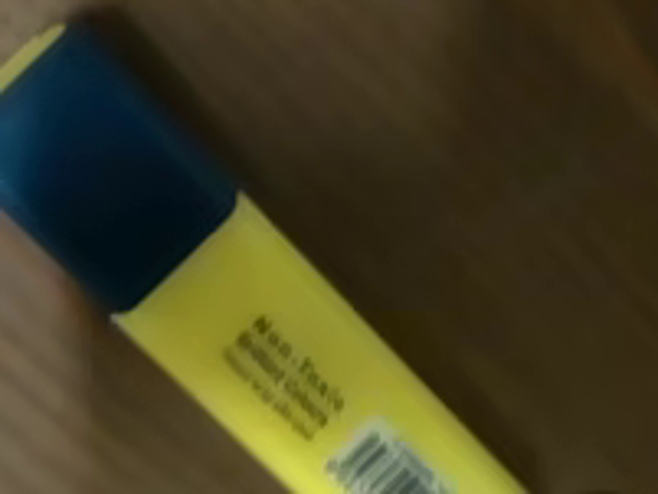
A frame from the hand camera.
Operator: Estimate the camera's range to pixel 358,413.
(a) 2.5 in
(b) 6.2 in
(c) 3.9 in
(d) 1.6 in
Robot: (b)
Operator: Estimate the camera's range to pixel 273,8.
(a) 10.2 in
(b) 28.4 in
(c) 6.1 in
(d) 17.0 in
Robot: (c)
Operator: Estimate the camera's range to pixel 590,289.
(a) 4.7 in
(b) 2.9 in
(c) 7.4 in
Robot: (c)
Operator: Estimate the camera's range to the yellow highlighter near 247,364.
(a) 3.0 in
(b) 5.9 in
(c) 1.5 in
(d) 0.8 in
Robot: (b)
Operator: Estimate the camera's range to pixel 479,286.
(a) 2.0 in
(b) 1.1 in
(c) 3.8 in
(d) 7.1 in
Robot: (d)
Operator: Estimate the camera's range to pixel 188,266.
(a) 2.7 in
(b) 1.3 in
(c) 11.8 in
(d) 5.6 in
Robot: (d)
